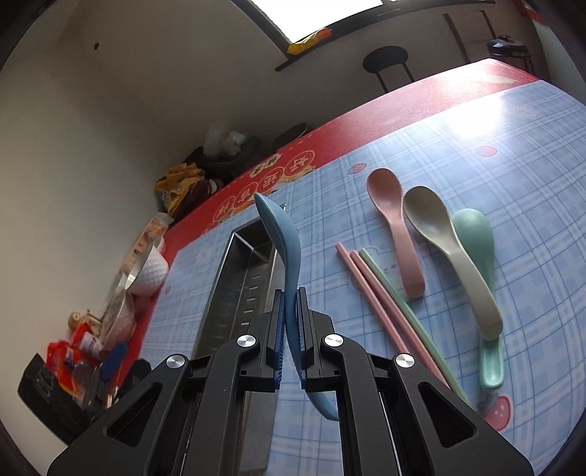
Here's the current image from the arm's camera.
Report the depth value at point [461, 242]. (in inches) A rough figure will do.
Its depth is about 5 in.
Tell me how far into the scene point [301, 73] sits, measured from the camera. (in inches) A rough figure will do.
Roughly 36 in.
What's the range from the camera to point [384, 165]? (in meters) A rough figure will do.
Around 0.26 m.
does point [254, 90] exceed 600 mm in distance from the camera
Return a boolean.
True
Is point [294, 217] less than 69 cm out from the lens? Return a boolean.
True
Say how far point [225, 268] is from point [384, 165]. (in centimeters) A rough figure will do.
About 24 cm, straight-line.
